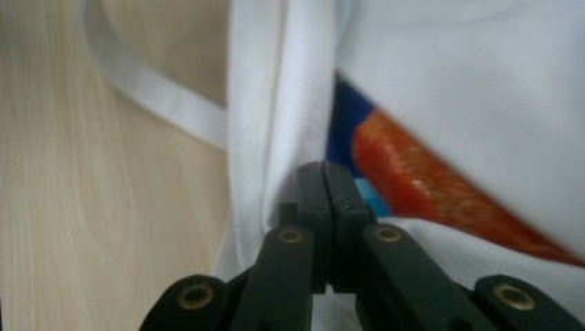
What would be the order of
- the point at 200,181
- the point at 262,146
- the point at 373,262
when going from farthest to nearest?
the point at 200,181
the point at 262,146
the point at 373,262

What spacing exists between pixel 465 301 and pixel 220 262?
14.3cm

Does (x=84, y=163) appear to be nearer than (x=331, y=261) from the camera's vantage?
No

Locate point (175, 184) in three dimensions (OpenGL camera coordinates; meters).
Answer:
(-0.072, -0.012, -0.185)

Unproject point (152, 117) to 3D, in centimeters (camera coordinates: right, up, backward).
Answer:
(-9.3, 3.1, -19.8)

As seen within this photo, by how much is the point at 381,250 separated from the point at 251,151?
84mm

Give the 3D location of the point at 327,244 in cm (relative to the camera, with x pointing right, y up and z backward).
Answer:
(0.9, -2.1, -7.8)

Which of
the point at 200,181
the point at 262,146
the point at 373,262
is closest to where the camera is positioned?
the point at 373,262

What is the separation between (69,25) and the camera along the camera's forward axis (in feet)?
0.72

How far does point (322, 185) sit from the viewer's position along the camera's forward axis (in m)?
0.09

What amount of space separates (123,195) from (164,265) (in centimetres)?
5.1

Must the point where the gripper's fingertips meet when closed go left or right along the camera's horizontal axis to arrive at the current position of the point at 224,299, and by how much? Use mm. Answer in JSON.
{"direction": "left", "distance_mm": 21}

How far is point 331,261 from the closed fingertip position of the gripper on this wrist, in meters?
0.04

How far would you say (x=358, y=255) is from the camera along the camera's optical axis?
75mm

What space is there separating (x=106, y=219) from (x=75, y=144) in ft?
0.19

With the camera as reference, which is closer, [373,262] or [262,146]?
[373,262]

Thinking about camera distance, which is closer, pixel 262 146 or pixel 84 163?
pixel 262 146

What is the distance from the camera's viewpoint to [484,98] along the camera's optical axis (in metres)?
0.18

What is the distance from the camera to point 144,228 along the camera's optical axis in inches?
6.93

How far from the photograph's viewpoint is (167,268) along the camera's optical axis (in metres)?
0.17

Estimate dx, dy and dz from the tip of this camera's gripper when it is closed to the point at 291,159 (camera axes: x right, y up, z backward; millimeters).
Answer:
(-9, 9, -10)

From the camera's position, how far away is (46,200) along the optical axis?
18.0 cm

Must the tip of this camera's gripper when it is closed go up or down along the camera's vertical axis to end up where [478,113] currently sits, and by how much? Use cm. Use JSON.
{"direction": "up", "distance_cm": 3.7}

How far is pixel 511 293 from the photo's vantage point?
0.183 feet

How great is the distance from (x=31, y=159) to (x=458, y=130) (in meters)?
0.26

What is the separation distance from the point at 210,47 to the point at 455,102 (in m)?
0.17

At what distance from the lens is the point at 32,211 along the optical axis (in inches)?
7.00
